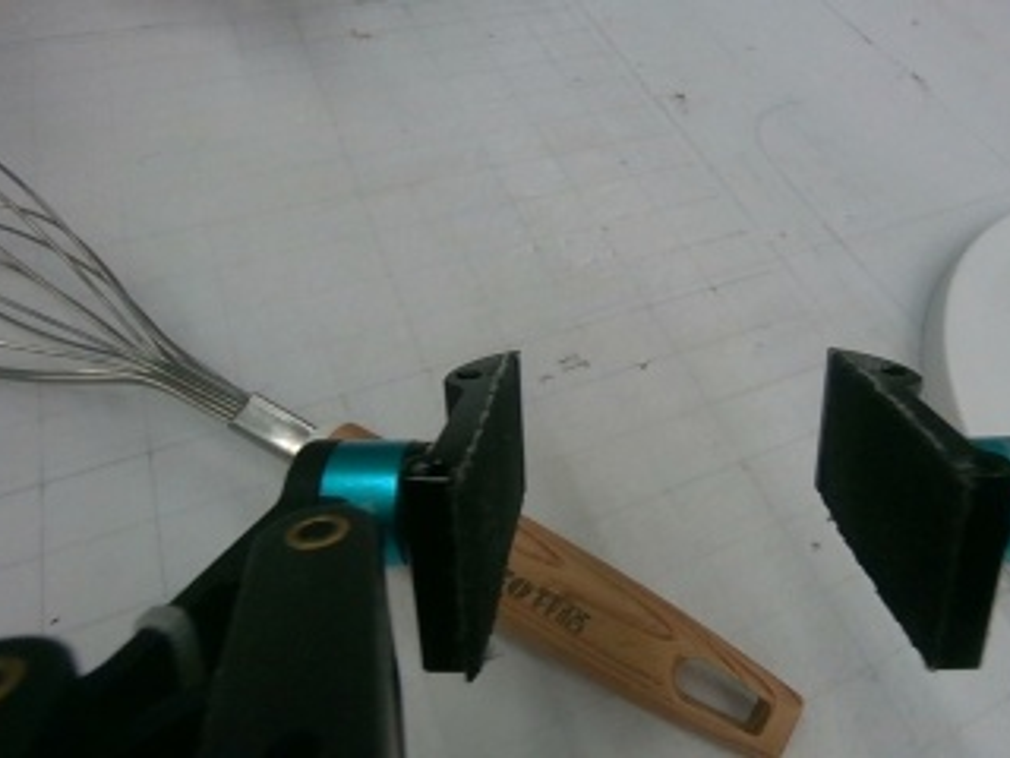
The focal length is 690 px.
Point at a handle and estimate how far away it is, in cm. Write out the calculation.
Position in the image: (582, 611)
Edge pixels: (616, 693), (669, 603)
Size in pixels = √((669 - 616)² + (693 - 603)²) = 104 px
True size ≈ 2.1 cm
Depth = focal length × true size / size in pixels = 690 × 2.1 / 104 = 13.9 cm
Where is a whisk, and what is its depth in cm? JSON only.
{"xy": [20, 266], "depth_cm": 20.2}
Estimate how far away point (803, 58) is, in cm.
31.6
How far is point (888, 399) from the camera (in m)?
0.087
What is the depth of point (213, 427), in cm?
17.9
